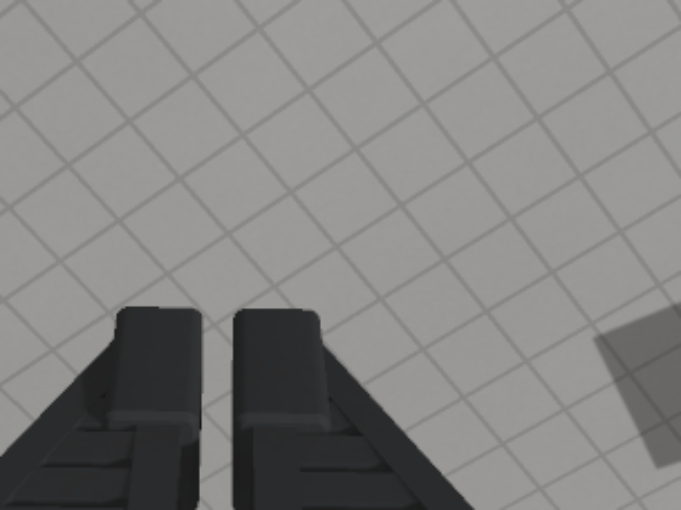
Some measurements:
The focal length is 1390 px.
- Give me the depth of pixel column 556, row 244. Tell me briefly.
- The camera is separated from pixel column 556, row 244 by 0.160 m.
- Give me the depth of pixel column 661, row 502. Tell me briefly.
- The camera is separated from pixel column 661, row 502 by 0.180 m.
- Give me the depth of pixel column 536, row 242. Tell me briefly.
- The camera is separated from pixel column 536, row 242 by 0.160 m.
